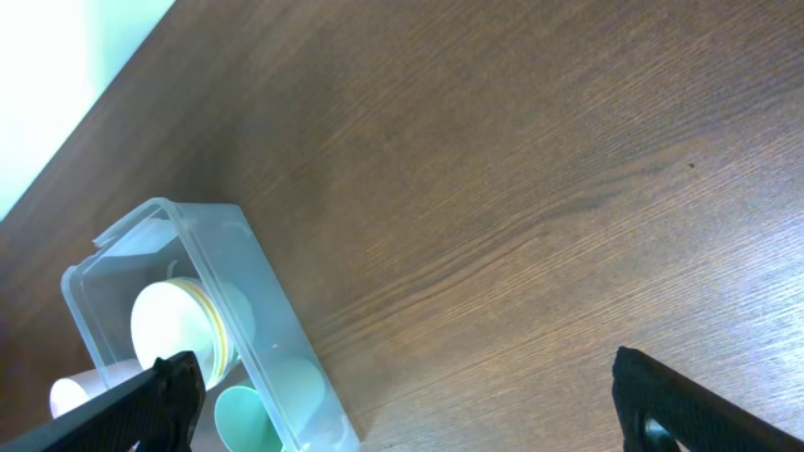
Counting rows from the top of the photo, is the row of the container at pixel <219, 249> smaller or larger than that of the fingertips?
smaller
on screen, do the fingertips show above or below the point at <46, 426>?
above
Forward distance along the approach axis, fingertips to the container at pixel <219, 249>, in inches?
10.4 inches
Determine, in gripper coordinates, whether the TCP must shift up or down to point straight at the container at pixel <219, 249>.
down
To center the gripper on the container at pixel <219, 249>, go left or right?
left
